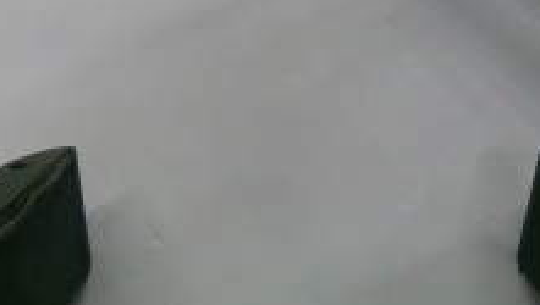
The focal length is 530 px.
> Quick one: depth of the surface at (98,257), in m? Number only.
0.133
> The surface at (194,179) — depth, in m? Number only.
0.144
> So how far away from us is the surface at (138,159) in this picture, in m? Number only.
0.147
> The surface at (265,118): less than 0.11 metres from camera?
no
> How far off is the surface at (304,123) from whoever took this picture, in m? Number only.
0.153
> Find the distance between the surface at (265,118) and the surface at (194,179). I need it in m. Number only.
0.027
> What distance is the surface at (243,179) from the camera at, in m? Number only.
0.144
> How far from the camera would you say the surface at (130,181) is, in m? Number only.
0.143
